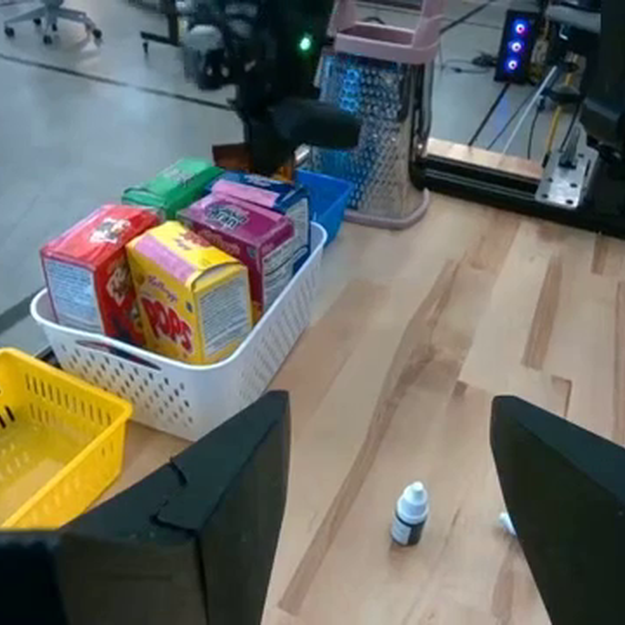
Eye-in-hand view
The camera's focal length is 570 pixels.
- Keeping the white basket at pixel (184, 396) where it is, which way must the small white-capped bottle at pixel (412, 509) be moved to reach it, right or left?
= left
- Moving forward 9 in, would the gripper's fingertips go farther than the small white-capped bottle? True or false?
= true
- As seen in this image, should the gripper go up or down to move away from the small white-capped bottle?
= up
